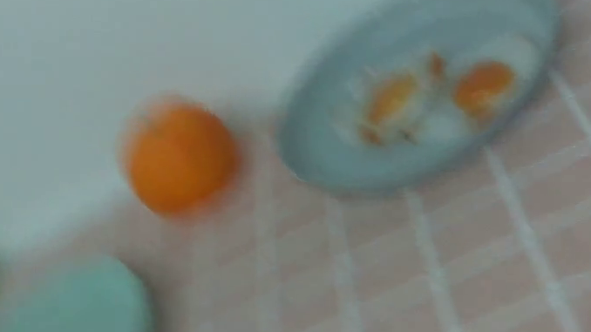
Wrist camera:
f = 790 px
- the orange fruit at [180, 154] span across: 8 centimetres
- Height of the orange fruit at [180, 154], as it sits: 6 centimetres
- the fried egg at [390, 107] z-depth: 47 centimetres
